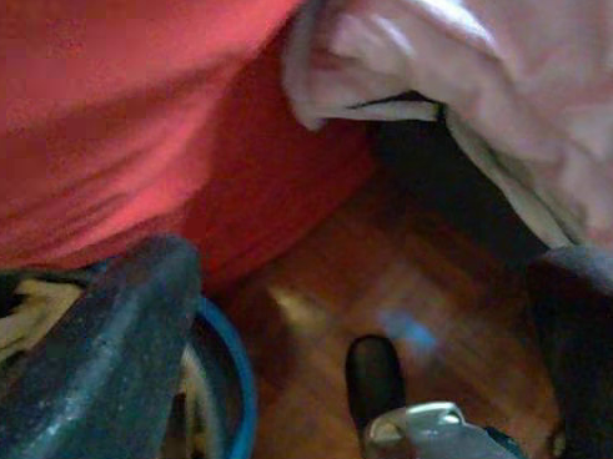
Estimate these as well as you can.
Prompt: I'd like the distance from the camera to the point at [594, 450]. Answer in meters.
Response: Maybe 0.074 m.

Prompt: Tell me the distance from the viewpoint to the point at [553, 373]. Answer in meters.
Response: It's 0.088 m away.

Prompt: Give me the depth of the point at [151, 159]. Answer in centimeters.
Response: Looks like 30.6 cm.

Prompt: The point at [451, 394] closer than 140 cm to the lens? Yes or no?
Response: Yes.

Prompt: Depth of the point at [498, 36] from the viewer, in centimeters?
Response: It's roughly 25.0 cm from the lens.

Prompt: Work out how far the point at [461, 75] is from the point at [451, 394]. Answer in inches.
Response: Straight line: 19.4 in.

